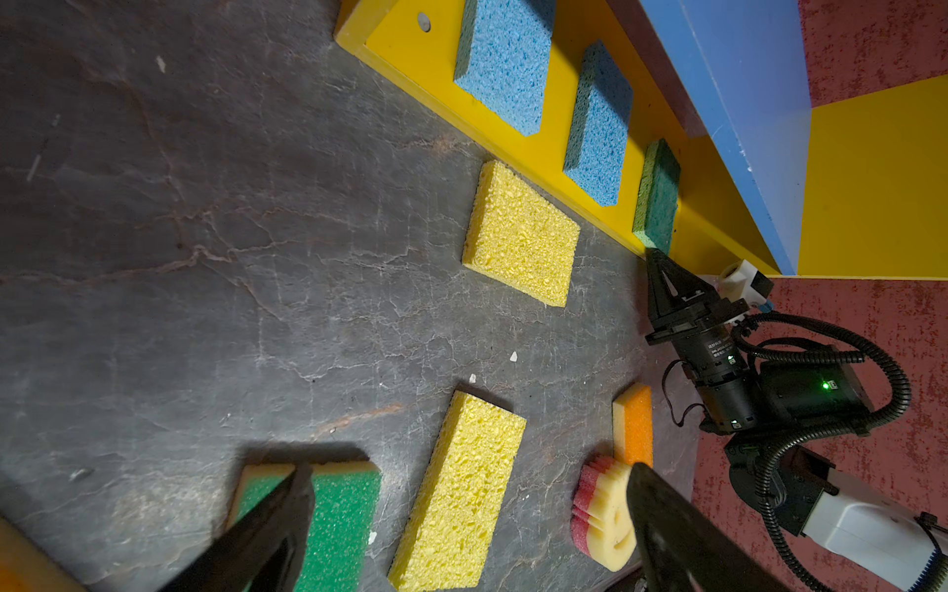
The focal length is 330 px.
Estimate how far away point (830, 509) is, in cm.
30.0
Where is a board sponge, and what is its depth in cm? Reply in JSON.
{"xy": [449, 531], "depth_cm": 23.0}
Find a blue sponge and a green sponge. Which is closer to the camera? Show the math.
Blue sponge: pixel (501, 66), depth ≈ 22.8 cm
Green sponge: pixel (656, 206), depth ≈ 39.7 cm
Depths: 22.8 < 39.7
Answer: blue sponge
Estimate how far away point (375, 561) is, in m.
0.213
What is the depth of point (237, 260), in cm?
15.8
